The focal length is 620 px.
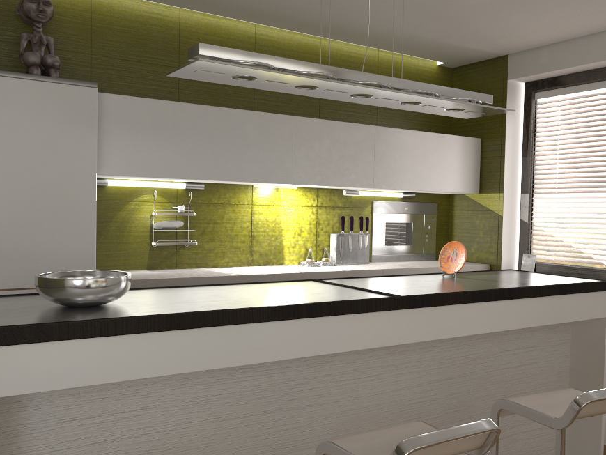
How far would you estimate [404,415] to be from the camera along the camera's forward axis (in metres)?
2.78

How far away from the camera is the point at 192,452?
7.35ft

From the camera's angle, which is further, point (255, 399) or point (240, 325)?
point (255, 399)

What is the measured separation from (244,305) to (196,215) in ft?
6.03

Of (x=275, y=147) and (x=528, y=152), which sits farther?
(x=528, y=152)

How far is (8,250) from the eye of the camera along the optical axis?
2946 millimetres

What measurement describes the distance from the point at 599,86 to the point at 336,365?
9.53ft

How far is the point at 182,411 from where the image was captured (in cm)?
222

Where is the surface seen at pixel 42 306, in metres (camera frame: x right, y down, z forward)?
(-0.87, 0.26, 2.09)

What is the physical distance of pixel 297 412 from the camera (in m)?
2.47

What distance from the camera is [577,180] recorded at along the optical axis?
433cm

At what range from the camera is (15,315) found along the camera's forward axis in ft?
6.28

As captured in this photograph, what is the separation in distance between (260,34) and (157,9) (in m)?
0.70

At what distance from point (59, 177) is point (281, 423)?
5.33 feet

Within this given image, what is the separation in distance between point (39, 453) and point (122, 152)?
1.78 metres

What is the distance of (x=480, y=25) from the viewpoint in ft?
12.8

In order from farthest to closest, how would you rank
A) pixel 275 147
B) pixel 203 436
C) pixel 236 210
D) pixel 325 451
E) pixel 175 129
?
pixel 236 210, pixel 275 147, pixel 175 129, pixel 203 436, pixel 325 451

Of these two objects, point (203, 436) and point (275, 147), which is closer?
point (203, 436)

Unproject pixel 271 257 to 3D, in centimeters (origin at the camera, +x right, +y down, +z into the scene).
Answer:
(-22, 21, 423)

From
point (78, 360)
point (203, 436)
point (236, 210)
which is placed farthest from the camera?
point (236, 210)

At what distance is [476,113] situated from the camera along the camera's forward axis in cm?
314

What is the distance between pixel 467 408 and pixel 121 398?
1.70 metres

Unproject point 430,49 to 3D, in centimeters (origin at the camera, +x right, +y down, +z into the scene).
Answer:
(93, -130, 450)
